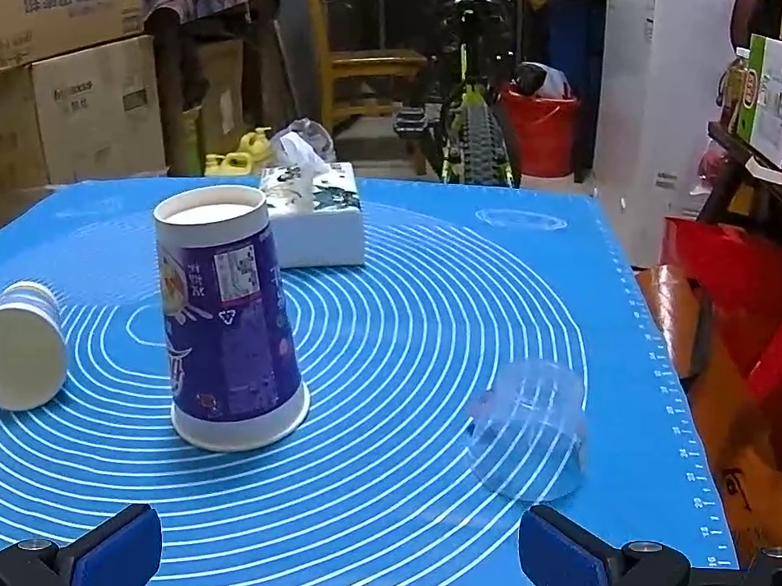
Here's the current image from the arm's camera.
Q: After rotating the picture a whole turn, is the white cup @ 15,355 on the left or right of the purple cup @ 238,392?
A: Left
Q: For someone standing across from the camera and looking straight back at it, is the purple cup @ 238,392 to the right or left of the white cup @ 15,355?
A: Left
